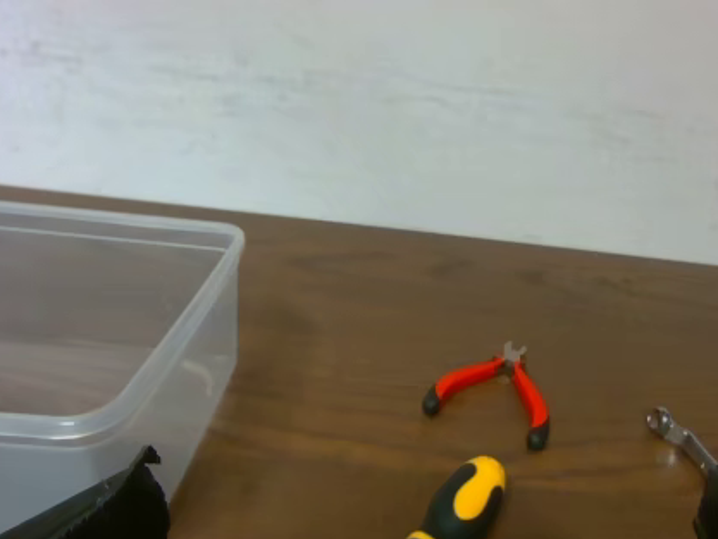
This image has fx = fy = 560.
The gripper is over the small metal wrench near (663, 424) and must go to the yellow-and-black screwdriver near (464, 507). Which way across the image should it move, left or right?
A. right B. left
B
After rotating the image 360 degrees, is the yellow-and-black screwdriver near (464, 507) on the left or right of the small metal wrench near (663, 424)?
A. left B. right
A
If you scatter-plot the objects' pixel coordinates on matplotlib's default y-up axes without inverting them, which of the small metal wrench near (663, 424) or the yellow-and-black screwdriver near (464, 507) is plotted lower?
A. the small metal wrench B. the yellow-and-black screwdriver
A
